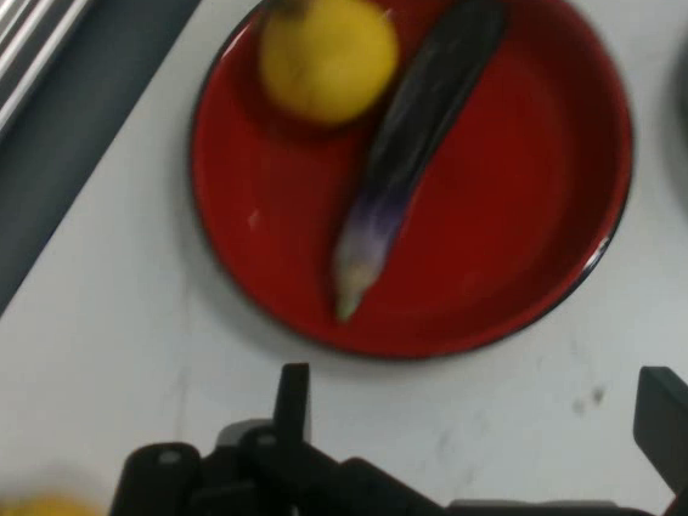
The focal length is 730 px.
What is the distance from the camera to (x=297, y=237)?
424 mm

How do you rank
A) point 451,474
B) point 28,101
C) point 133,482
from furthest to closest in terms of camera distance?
point 28,101
point 451,474
point 133,482

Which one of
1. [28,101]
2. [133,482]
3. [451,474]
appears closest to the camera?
[133,482]

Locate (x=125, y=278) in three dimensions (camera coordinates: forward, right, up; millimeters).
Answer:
(432, -127, -12)

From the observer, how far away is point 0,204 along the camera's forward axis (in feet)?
1.508

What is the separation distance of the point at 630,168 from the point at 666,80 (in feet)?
0.262

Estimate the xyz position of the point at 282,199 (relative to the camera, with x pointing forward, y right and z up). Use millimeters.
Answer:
(432, -36, 34)

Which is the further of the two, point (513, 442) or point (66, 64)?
point (66, 64)

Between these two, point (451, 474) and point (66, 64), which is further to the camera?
point (66, 64)

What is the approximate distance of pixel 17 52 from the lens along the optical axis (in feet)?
1.492

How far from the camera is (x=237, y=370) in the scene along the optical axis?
1.351ft

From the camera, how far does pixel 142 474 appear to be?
11.7 cm

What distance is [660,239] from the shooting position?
41.2 cm

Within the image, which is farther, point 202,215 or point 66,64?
point 66,64

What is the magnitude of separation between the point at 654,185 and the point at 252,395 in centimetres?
25.7

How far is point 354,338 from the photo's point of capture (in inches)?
15.34

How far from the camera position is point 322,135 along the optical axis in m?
0.441

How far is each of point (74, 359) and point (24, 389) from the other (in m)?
0.031

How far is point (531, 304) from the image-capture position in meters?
0.387

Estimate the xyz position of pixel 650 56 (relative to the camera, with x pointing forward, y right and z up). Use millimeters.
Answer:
(442, 184, 121)

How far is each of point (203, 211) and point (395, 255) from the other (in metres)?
0.110

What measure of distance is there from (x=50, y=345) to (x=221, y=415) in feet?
0.356

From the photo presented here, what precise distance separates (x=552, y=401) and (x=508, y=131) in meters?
0.157
